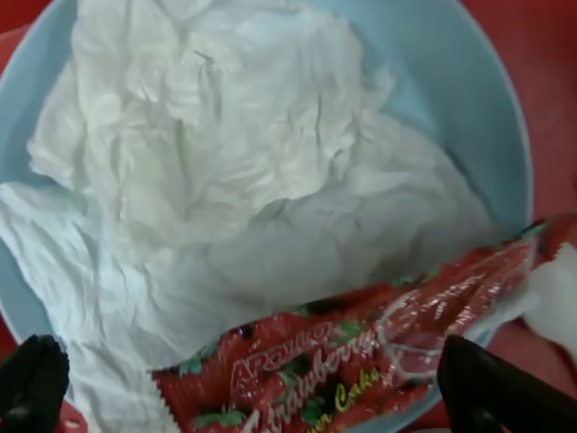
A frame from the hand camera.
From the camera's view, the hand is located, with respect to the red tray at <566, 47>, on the left.
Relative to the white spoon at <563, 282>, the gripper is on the left.
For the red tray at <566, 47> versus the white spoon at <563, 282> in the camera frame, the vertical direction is up.
